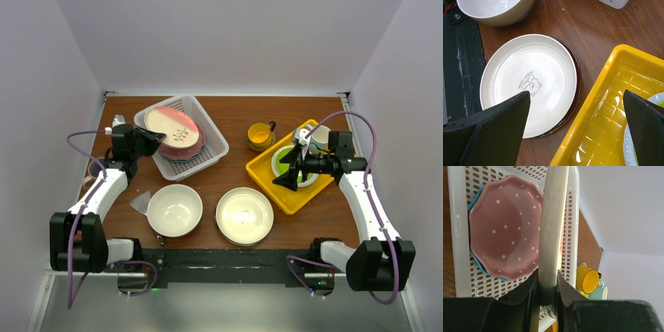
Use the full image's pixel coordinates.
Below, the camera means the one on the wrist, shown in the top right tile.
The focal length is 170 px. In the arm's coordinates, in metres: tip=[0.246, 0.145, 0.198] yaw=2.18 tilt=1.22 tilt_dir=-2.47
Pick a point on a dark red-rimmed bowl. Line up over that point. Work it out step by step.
Dark red-rimmed bowl: at (578, 81)
Where the gripper would land: (590, 112)
Offset right in the image: about -0.019 m
Offset up in the image: about 0.053 m
Image right, in the arm's axes = (cos(yaw), sin(yaw)) = (cos(2.18), sin(2.18)) = (-0.572, 0.820)
Image up, in the arm's axes = (-sin(yaw), cos(yaw)) = (-0.820, -0.572)
Move = offset right * image right + offset up * image up = -0.019 * (-0.572, 0.820) + 0.053 * (-0.820, -0.572) = (-0.033, -0.046) m
Goal = tip + move = (0.246, 0.145) + (-0.033, -0.046) = (0.213, 0.099) m
Distance to move = sqrt((-0.033)^2 + (-0.046)^2) = 0.057 m
Lined up before moving (within 0.02 m)? 0.057 >= 0.02, so no
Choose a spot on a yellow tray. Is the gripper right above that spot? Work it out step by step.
Yellow tray: at (608, 110)
Where the gripper would land: (590, 112)
Offset right in the image: about 0.030 m
Offset up in the image: about 0.007 m
Image right, in the arm's axes = (cos(yaw), sin(yaw)) = (cos(2.18), sin(2.18)) = (-0.572, 0.820)
Image up, in the arm's axes = (-sin(yaw), cos(yaw)) = (-0.820, -0.572)
Move = offset right * image right + offset up * image up = 0.030 * (-0.572, 0.820) + 0.007 * (-0.820, -0.572) = (-0.023, 0.021) m
Goal = tip + move = (0.246, 0.145) + (-0.023, 0.021) = (0.223, 0.166) m
Distance to move = sqrt((-0.023)^2 + 0.021^2) = 0.031 m
Lined up (within 0.02 m)? 0.031 >= 0.02, so no
